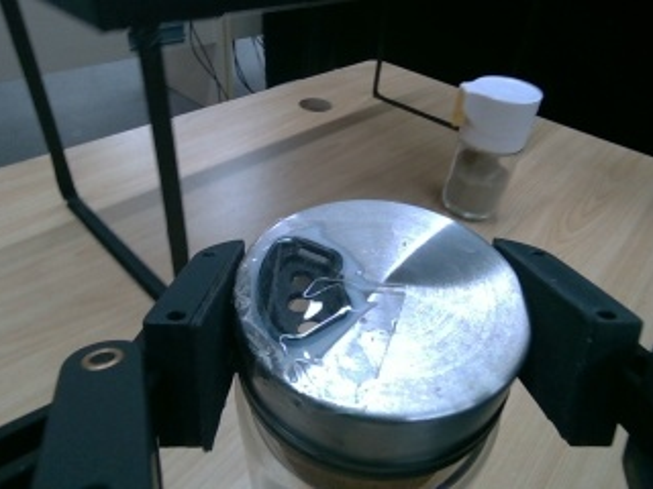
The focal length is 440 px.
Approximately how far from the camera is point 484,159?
49.5cm

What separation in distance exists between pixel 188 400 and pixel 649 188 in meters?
0.755

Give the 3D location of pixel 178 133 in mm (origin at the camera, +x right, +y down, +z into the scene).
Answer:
(-224, -168, 663)

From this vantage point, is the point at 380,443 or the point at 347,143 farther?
the point at 347,143

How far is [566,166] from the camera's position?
672mm

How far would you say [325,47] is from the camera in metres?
1.640

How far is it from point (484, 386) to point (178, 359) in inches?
1.93

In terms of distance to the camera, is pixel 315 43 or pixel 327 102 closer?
pixel 327 102

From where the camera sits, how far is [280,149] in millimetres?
647

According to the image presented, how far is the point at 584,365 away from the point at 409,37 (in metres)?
1.504

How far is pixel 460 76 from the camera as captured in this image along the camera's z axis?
133.7cm

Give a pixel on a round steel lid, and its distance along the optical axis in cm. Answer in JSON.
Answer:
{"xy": [382, 306], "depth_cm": 8.2}

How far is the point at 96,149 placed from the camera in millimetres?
608

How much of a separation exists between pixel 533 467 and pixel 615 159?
0.573 metres

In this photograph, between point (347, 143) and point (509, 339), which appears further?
point (347, 143)

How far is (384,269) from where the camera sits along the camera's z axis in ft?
0.289

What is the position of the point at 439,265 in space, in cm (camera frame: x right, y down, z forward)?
(2.3, 0.4, 8.9)

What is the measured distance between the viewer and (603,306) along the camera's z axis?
0.074m
